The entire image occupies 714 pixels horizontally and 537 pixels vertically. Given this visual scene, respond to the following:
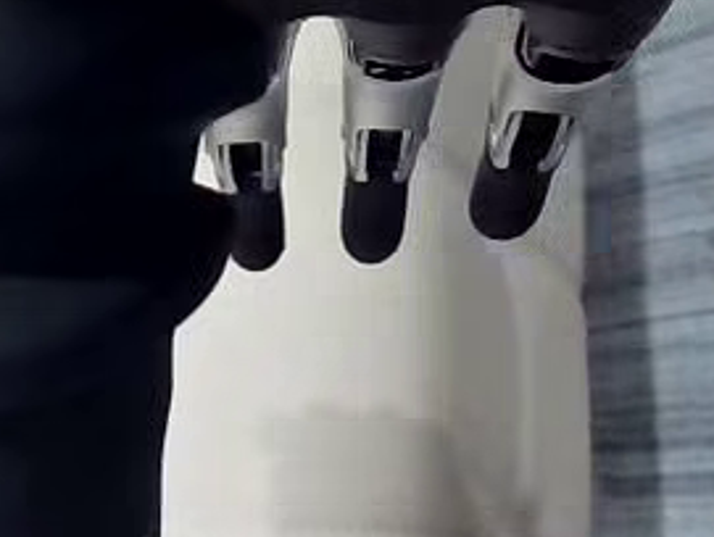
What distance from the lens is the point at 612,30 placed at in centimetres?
10.7

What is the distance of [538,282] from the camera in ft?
1.964

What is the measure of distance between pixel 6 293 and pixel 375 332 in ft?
1.130

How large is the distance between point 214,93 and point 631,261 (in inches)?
24.97

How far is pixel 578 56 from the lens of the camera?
12.3 cm

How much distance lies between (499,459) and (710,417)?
208 mm

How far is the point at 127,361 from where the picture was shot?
5.8cm

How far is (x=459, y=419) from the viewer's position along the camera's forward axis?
43.2 centimetres

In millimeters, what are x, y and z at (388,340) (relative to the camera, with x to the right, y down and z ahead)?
(15, 36, 400)

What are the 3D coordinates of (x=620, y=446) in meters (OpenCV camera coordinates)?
(0.193, 0.133, 0.605)

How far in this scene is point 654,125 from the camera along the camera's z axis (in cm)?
69.6

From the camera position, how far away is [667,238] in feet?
2.141

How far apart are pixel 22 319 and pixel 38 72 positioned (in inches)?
0.62

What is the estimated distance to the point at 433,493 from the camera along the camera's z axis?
386mm

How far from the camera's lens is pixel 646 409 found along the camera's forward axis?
606mm

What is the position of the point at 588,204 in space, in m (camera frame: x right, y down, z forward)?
(0.185, -0.048, 0.697)
